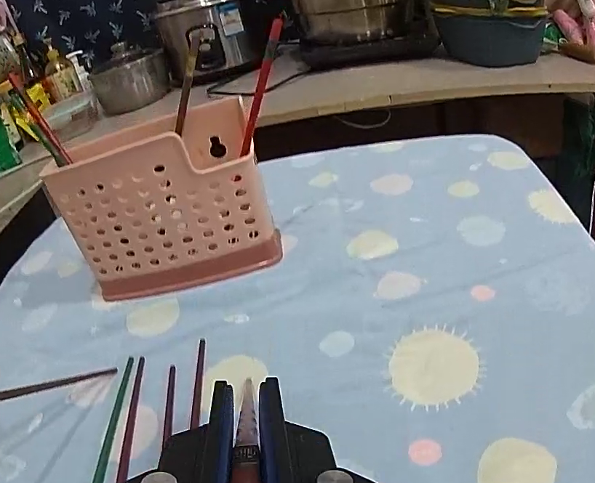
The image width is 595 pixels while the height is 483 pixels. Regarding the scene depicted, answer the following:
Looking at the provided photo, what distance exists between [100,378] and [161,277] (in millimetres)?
113

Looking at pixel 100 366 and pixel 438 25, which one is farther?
pixel 438 25

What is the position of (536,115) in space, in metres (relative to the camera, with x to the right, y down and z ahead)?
(0.468, -0.253, 0.767)

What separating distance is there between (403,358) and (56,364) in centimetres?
29.6

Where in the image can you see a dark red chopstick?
(247,422)

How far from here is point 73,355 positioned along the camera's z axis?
359mm

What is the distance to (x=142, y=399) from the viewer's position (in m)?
0.305

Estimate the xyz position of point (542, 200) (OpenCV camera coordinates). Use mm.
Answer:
(249, -46, 408)

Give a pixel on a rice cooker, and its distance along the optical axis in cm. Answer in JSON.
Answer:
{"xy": [206, 15], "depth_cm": 86.7}

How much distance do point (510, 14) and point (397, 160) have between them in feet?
1.314

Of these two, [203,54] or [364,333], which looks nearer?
[364,333]

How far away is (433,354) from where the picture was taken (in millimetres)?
289

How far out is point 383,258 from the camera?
384 mm

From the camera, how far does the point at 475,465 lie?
0.217m

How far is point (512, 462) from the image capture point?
0.212 m

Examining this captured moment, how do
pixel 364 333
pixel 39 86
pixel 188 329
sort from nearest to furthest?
1. pixel 364 333
2. pixel 188 329
3. pixel 39 86

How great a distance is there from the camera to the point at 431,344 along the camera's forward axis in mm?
296

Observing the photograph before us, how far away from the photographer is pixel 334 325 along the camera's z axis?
0.331 m

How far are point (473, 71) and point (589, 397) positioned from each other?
0.654m
